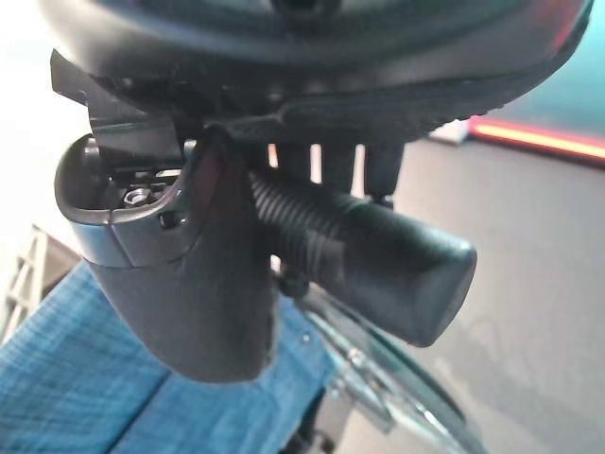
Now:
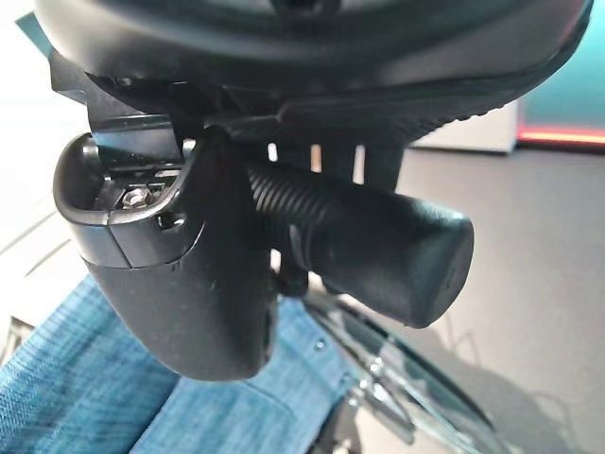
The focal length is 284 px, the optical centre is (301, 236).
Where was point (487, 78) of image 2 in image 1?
on the gripper
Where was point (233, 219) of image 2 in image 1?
on the gripper
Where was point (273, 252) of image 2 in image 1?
on the gripper
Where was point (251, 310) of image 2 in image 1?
on the gripper
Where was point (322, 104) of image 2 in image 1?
on the gripper
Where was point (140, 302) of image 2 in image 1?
on the gripper
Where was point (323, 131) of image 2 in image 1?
on the gripper
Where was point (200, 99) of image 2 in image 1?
on the gripper
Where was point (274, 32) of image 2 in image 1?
on the gripper
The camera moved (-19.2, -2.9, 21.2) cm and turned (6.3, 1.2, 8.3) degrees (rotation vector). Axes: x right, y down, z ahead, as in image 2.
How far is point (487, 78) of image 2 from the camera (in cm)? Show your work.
Match in image 1: it moves with the camera, so can't triangulate
Depth: about 5.9 cm
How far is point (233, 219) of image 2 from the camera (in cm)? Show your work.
Match in image 1: it moves with the camera, so can't triangulate
Depth: about 7.8 cm
